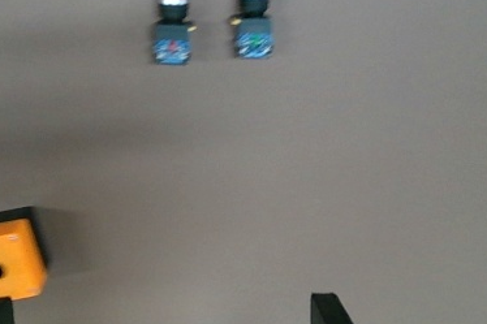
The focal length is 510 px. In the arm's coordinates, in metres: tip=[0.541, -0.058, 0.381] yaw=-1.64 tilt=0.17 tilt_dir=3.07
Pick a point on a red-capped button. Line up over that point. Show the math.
Red-capped button: pixel (171, 25)
Where the gripper would land: (181, 74)
Offset right in the picture ~ -0.009 m
Offset up in the picture ~ 0.055 m
Picture right, in the arm's axes = (cos(yaw), sin(yaw)) = (cos(-1.64), sin(-1.64)) = (-0.069, -0.998)
Picture up, in the arm's axes = (-sin(yaw), cos(yaw)) = (0.998, -0.069)
Move = offset right * picture right + offset up * picture up = -0.009 * (-0.069, -0.998) + 0.055 * (0.998, -0.069) = (0.056, 0.005) m
Goal = tip + move = (0.541, -0.058) + (0.056, 0.005) = (0.597, -0.053) m
Distance to move = sqrt(0.056**2 + 0.005**2) = 0.056 m
Already lined up (within 0.02 m)? 0.056 >= 0.02, so no
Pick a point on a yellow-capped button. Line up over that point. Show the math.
Yellow-capped button: pixel (253, 17)
Where the gripper would land: (181, 74)
Offset right in the picture ~ 0.072 m
Offset up in the picture ~ 0.060 m
Picture right, in the arm's axes = (cos(yaw), sin(yaw)) = (cos(-1.64), sin(-1.64)) = (-0.069, -0.998)
Picture up, in the arm's axes = (-sin(yaw), cos(yaw)) = (0.998, -0.069)
Move = offset right * picture right + offset up * picture up = 0.072 * (-0.069, -0.998) + 0.060 * (0.998, -0.069) = (0.055, -0.076) m
Goal = tip + move = (0.541, -0.058) + (0.055, -0.076) = (0.596, -0.134) m
Distance to move = sqrt(0.055**2 + (-0.076)**2) = 0.094 m
Already lined up (within 0.02 m)? 0.094 >= 0.02, so no
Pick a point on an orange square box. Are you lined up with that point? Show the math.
Orange square box: pixel (0, 263)
Where the gripper would land: (181, 74)
Offset right in the picture ~ -0.192 m
Offset up in the picture ~ -0.186 m
Picture right, in the arm's axes = (cos(yaw), sin(yaw)) = (cos(-1.64), sin(-1.64)) = (-0.069, -0.998)
Picture up, in the arm's axes = (-sin(yaw), cos(yaw)) = (0.998, -0.069)
Move = offset right * picture right + offset up * picture up = -0.192 * (-0.069, -0.998) + (-0.186) * (0.998, -0.069) = (-0.172, 0.204) m
Goal = tip + move = (0.541, -0.058) + (-0.172, 0.204) = (0.369, 0.146) m
Distance to move = sqrt((-0.172)**2 + 0.204**2) = 0.267 m
Lined up (within 0.02 m)? 0.267 >= 0.02, so no
